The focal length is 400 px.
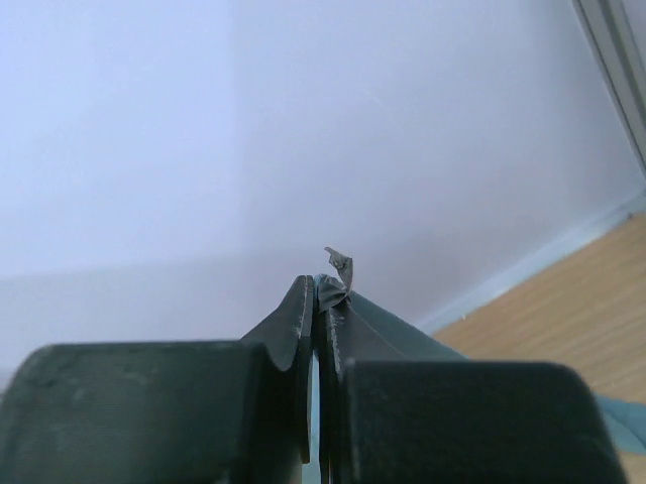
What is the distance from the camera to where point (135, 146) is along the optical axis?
0.513m

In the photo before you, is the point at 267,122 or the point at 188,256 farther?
the point at 188,256

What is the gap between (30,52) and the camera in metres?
0.431

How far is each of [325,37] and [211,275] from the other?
41.7cm

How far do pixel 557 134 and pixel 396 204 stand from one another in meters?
0.250

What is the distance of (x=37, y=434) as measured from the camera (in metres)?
0.030

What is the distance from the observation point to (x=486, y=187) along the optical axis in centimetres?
61.2

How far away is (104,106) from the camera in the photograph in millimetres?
476

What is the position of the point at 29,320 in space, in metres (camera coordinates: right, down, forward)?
(-0.529, 0.141, 0.702)

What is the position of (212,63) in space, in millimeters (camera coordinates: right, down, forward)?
(-131, -208, 458)

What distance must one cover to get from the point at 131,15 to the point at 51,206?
0.298 metres

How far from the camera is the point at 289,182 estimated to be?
573 mm

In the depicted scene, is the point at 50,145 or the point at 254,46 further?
the point at 50,145

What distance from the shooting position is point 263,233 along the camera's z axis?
0.629 metres

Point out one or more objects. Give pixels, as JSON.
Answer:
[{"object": "cloth", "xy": [341, 270]}]

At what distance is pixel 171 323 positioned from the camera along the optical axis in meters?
0.743

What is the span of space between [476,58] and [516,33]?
51 mm
